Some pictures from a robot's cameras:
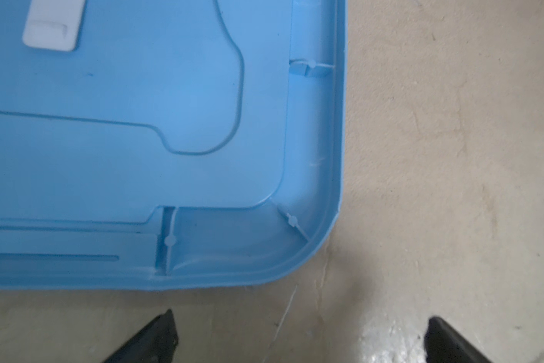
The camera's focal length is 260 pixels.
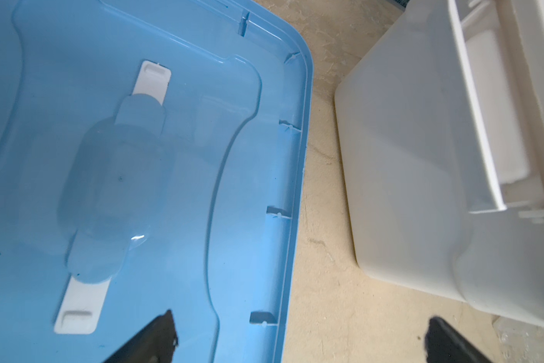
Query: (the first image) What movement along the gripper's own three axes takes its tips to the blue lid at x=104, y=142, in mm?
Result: Left: 78 mm; up: 55 mm; forward: 41 mm
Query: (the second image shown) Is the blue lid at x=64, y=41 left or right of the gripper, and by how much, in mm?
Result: Left: 148 mm
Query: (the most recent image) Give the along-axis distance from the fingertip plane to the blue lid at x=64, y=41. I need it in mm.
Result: 127 mm
